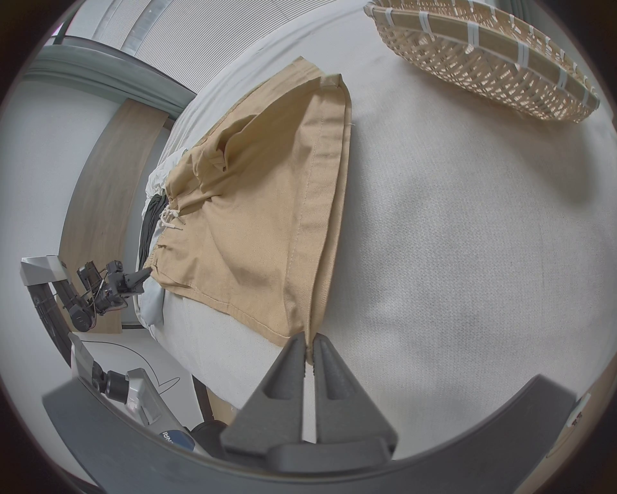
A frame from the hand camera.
what depth is the spot at (451,196) at
(A) 28 centimetres
(B) 16 centimetres
(C) 50 centimetres
(D) 9 centimetres
Answer: (D)
ok so the spot at (450,309) and the spot at (242,143), which one is further away from the camera in this shot
(A) the spot at (242,143)
(B) the spot at (450,309)
Answer: (A)
Quick one: the spot at (276,286) or the spot at (385,158), which is farther out from the camera?
(A) the spot at (385,158)
(B) the spot at (276,286)
Answer: (B)
what is distance of the spot at (416,131) to the camera
(A) 6 centimetres
(B) 2 centimetres
(C) 10 centimetres
(D) 3 centimetres
Answer: (C)
Q: distance between the spot at (276,286) and the spot at (451,196)?
(A) 27 centimetres
(B) 16 centimetres
(C) 10 centimetres
Answer: (B)
